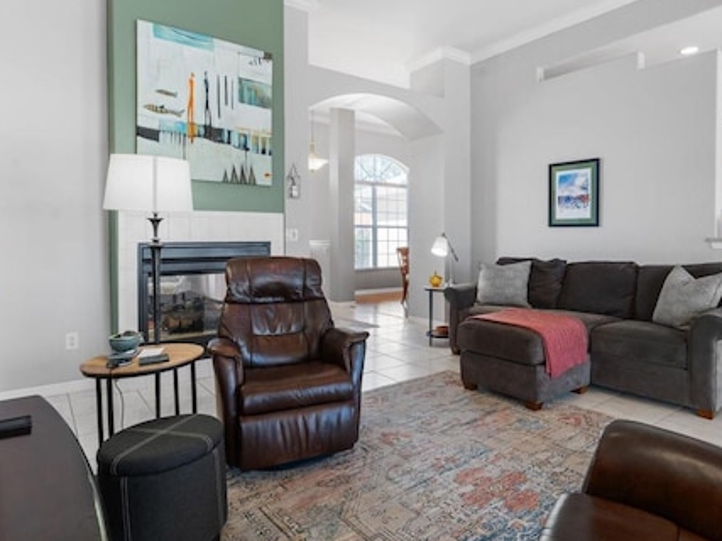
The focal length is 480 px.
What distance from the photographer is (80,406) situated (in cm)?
352

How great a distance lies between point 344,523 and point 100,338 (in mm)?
2718

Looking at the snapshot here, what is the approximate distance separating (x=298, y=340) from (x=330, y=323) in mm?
213

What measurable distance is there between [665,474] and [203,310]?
12.0 feet

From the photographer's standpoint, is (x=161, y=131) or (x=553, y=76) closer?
(x=161, y=131)

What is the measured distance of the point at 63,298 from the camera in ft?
12.5

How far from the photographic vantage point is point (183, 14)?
3.91m

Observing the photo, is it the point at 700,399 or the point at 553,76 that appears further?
the point at 553,76

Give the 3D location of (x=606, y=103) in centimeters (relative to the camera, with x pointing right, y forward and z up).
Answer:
(238, 436, 161)

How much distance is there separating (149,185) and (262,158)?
1690mm

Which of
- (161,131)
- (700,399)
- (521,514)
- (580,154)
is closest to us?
(521,514)

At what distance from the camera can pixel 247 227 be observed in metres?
4.32

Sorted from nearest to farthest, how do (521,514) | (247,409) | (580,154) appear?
(521,514) < (247,409) < (580,154)

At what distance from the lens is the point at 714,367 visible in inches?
110

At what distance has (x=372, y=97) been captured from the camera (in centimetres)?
526

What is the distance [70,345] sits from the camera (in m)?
3.84

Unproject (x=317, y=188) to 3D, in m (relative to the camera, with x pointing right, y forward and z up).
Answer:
(-0.77, 9.04, 1.53)

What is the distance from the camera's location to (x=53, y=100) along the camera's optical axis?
12.1 ft

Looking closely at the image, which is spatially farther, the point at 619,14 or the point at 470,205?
the point at 470,205

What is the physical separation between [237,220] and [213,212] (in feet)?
0.68

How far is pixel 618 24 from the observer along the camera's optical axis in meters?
4.09

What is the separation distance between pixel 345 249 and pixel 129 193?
550 cm

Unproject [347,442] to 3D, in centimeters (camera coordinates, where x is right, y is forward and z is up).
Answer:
(-5, 257, -88)
